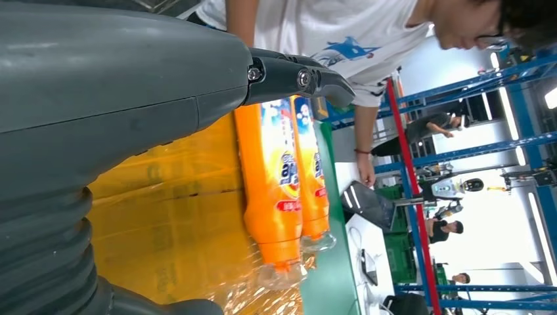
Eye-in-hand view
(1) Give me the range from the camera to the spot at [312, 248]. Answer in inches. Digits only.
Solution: 19.8
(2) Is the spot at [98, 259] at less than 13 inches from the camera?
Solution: yes
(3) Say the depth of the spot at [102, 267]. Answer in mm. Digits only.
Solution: 217
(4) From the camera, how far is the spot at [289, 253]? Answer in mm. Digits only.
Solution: 362
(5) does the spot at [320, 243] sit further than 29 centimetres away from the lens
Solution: yes
